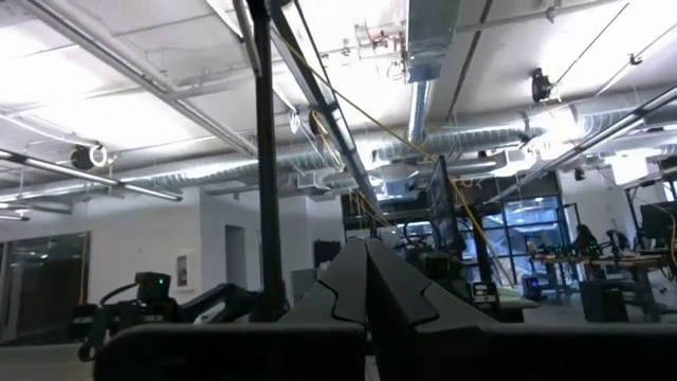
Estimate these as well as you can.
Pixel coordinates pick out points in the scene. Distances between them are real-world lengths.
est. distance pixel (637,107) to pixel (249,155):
4.78 meters
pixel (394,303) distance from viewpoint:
0.07 meters
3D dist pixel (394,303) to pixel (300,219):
5.47 meters
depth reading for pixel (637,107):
3.95 meters
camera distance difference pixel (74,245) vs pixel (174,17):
2.78 meters
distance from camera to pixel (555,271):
4.95 meters
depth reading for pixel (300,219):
5.49 meters
